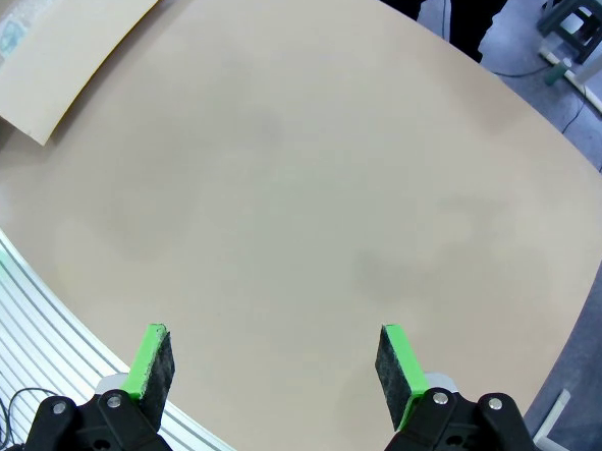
[request] the camera and the surface at (333, 168) more than 20 cm apart? Yes or no?
[reply] Yes
[request] Does the surface at (377, 11) fall at a range of less than 70 cm from the camera? Yes or no?
[reply] Yes
[request] i need the depth for the surface at (23, 267)
[reply] 40.5 cm
[request] In this image, is the surface at (330, 124) over 100 cm away from the camera? Yes or no?
[reply] No
[request] Depth to the surface at (159, 18), please.
[reply] 45.3 cm
